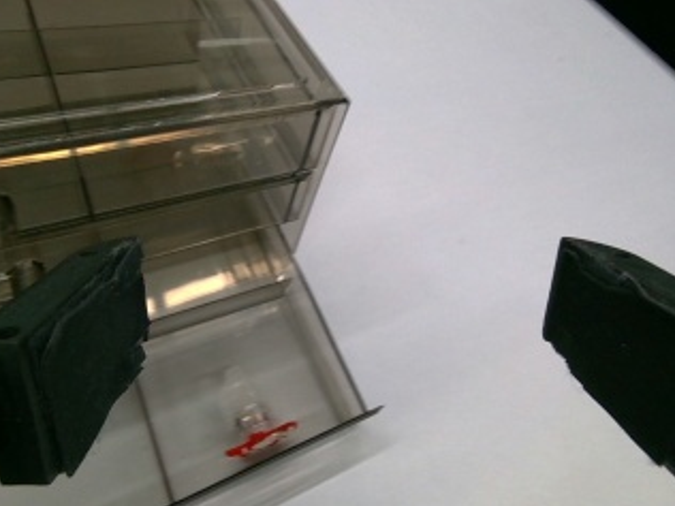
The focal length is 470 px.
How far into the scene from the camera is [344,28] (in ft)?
1.161

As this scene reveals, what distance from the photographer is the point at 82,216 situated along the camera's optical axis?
5.33 inches

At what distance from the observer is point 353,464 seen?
18.9 cm

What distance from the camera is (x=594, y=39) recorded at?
1.521ft

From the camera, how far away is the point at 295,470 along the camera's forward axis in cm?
18.2

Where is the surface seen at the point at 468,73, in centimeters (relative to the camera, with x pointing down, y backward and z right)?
(-14.1, -36.8, 10.2)

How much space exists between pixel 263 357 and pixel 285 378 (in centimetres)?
1.3

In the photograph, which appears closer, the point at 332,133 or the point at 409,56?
the point at 332,133

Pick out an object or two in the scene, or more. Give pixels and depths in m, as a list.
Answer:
- open bottom drawer (238, 372): 0.195 m

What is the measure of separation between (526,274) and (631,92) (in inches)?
10.57

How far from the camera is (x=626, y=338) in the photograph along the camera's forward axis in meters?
0.079

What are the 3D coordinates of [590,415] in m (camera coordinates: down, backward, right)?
(0.080, -0.232, 0.124)

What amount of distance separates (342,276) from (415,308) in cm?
4.0

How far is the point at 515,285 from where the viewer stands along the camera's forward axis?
0.867ft

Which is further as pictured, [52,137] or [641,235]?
[641,235]

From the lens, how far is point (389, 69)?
0.342m

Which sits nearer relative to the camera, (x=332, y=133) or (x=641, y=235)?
(x=332, y=133)

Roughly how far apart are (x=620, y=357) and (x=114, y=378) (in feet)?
0.291
